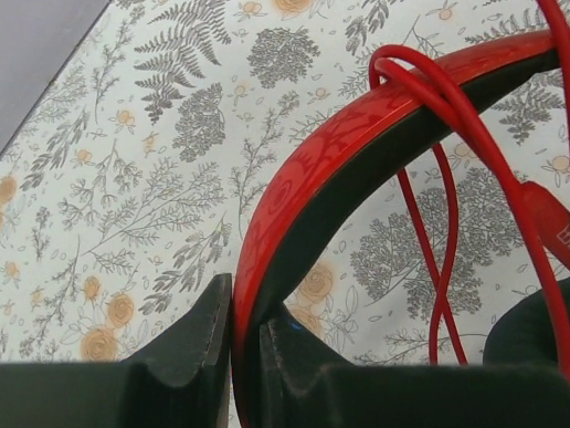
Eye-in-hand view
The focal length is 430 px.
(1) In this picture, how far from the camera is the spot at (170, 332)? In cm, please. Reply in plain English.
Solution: The distance from the camera to the spot at (170, 332) is 9.3 cm.
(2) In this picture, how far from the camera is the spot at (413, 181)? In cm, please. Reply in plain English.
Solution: The distance from the camera to the spot at (413, 181) is 32.4 cm.
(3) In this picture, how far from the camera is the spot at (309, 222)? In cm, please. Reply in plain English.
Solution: The distance from the camera to the spot at (309, 222) is 9.8 cm.
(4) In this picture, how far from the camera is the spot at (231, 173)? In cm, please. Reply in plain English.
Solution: The distance from the camera to the spot at (231, 173) is 36.8 cm.
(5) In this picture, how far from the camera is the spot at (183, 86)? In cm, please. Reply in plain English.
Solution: The distance from the camera to the spot at (183, 86) is 40.1 cm.
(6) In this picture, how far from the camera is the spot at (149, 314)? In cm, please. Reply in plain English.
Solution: The distance from the camera to the spot at (149, 314) is 36.1 cm.
